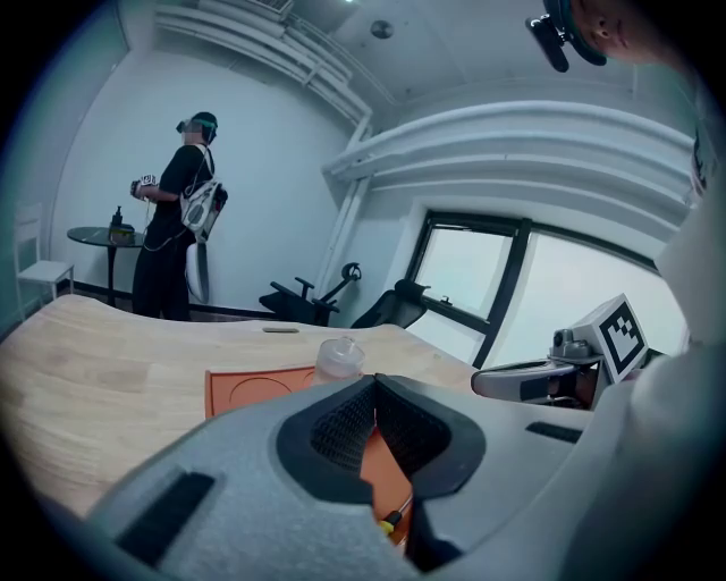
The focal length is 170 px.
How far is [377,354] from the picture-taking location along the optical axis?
570 mm

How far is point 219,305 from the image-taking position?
149.9 cm

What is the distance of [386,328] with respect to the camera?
0.897m

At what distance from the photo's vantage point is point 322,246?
2.119 meters

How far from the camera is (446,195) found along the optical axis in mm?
1257

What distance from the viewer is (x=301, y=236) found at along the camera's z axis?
189.8cm

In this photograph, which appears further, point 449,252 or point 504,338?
point 449,252

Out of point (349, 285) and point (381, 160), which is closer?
point (381, 160)

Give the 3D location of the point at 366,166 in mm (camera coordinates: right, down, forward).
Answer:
(-10, -1248, 1499)

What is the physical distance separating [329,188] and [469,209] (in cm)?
160.5

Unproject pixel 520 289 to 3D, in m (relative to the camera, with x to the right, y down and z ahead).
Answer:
(1.120, -0.006, 1.024)

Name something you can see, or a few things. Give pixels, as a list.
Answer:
- person (175, 215)
- handle (390, 521)
- small round table (102, 236)

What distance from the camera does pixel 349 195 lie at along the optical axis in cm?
181.3

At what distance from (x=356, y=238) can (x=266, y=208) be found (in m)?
1.046

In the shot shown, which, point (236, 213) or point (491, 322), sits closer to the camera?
point (491, 322)

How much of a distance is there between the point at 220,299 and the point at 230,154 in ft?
4.784

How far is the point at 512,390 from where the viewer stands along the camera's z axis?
0.403 ft

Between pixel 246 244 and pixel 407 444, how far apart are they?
201.5 cm
